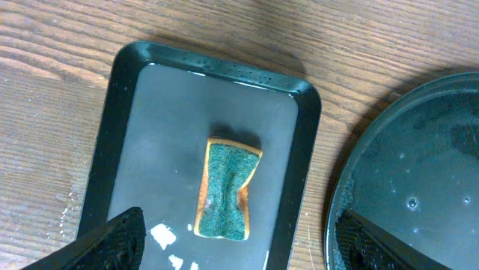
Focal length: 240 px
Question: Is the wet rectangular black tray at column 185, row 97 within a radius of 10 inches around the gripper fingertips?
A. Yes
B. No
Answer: A. Yes

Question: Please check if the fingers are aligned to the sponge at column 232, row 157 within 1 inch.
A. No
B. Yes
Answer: A. No

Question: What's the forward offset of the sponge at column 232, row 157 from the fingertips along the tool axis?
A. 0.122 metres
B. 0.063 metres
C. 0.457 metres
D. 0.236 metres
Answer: A. 0.122 metres

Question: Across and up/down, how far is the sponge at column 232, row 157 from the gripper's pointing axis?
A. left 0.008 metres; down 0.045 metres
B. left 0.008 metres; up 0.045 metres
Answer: A. left 0.008 metres; down 0.045 metres

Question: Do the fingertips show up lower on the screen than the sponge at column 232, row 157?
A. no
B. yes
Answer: B. yes

